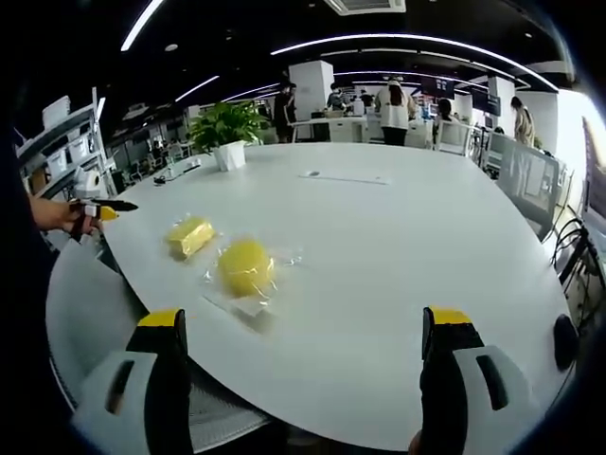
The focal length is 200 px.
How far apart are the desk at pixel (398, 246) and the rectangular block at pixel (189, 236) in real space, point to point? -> ~37.9 cm
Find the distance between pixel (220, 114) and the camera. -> ~71.0 cm
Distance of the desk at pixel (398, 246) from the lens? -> ~30.7 cm
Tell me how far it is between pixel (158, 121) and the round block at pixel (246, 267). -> ~674.1 cm
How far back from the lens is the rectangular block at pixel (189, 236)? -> ~34.0 cm
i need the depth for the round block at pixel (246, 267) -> ~25.5 cm
